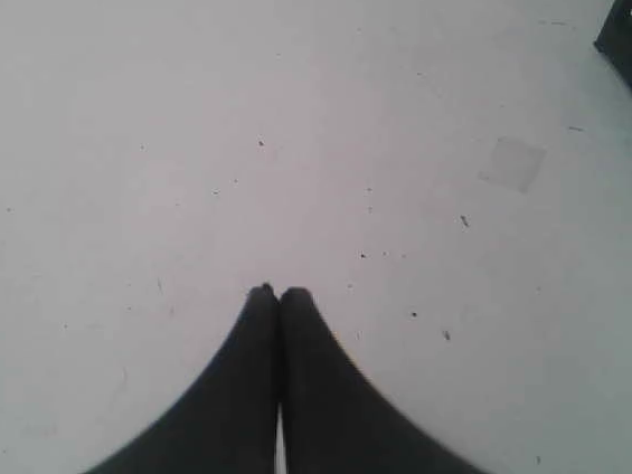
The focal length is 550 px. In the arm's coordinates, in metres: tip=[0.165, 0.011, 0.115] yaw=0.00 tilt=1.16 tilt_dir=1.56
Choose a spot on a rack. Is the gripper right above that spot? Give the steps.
Rack: at (620, 37)
Going straight down, the gripper lands: below the image
Offset right in the image ≈ 0.251 m
Offset up in the image ≈ 0.296 m
Image right, in the arm's axes = (cos(yaw), sin(yaw)) = (cos(0.00), sin(0.00)) = (1.000, 0.000)
Image up, in the arm's axes = (-sin(yaw), cos(yaw)) = (0.000, 1.000)
Move = offset right × image right + offset up × image up = 0.251 × (1.000, 0.000) + 0.296 × (0.000, 1.000) = (0.251, 0.296) m
Target = tip + move = (0.165, 0.011) + (0.251, 0.296) = (0.416, 0.307) m
Length of the move = √(0.251² + 0.296²) = 0.388 m
Lined up (within 0.02 m)? 0.388 ≥ 0.02, so no
